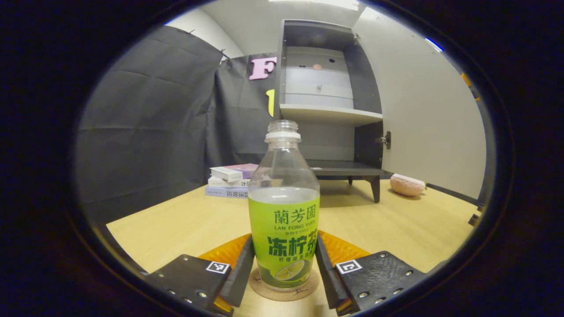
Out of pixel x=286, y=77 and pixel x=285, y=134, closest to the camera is pixel x=285, y=134.
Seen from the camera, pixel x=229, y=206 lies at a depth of seventeen inches.
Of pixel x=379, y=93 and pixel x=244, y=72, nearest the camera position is pixel x=379, y=93.
